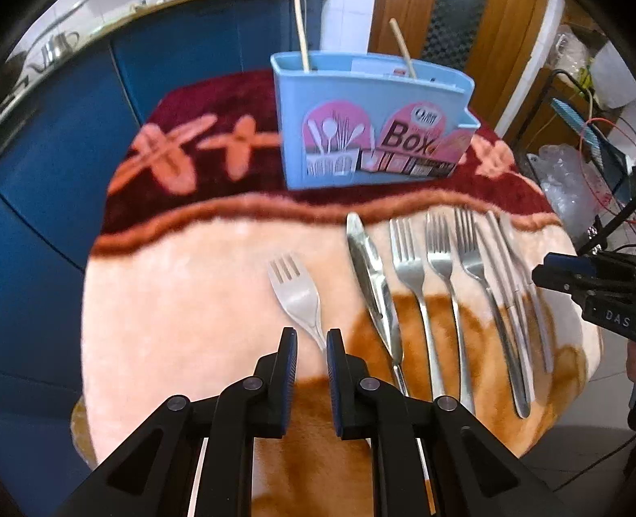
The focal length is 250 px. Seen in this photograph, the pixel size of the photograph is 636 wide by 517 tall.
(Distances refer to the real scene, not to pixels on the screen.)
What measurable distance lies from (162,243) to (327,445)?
0.195 metres

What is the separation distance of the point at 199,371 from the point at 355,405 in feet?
0.385

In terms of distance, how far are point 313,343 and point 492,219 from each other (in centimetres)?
21.5

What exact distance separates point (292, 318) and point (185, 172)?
0.187 meters

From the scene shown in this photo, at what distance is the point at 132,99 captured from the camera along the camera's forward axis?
0.397m

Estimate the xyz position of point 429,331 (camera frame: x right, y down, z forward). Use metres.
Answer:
(0.078, 0.050, 0.157)

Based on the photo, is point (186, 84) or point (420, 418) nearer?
point (420, 418)

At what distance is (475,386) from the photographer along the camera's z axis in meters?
0.139

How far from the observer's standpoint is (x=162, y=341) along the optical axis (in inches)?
5.72

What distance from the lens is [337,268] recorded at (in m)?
0.178

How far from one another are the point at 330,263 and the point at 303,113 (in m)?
0.109

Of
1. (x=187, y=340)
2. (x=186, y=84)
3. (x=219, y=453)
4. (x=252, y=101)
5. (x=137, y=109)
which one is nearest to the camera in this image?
(x=219, y=453)

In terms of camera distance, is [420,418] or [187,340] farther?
[187,340]

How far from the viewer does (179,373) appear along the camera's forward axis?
0.450 ft

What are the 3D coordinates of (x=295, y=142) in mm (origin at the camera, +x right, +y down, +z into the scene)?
(-17, -87, 174)

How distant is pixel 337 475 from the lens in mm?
113

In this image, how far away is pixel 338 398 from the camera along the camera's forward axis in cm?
7.2

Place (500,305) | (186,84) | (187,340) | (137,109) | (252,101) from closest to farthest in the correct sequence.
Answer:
(187,340), (500,305), (252,101), (137,109), (186,84)

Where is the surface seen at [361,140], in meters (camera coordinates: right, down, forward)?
(0.034, -0.091, 0.176)

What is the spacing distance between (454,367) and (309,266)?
130 millimetres

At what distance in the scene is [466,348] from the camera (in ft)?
0.503

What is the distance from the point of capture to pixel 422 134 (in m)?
0.177

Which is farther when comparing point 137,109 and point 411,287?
point 137,109
